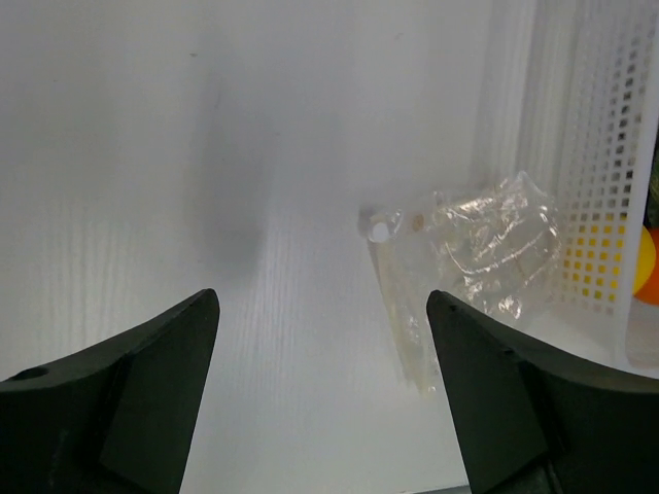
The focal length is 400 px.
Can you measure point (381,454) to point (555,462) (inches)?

12.3 in

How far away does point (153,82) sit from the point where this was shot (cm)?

26.3 cm

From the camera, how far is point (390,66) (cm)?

32.0 cm

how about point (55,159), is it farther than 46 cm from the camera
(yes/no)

no

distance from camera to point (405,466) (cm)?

35.7 cm

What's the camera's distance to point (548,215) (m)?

0.389 m

